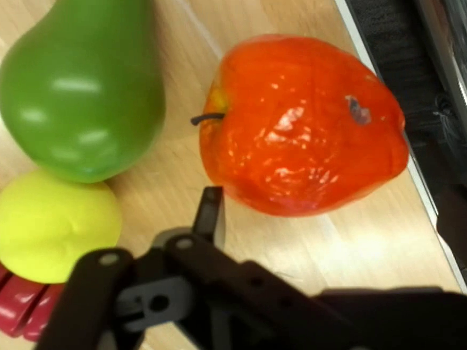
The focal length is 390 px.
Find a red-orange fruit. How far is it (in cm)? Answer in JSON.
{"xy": [300, 124], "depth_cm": 13.7}
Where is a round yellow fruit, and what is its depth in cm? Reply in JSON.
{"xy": [55, 225], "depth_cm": 18.9}
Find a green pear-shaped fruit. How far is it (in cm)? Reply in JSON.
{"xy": [81, 98], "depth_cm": 14.9}
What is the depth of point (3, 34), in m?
0.20
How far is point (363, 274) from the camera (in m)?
0.23
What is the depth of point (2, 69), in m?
0.15
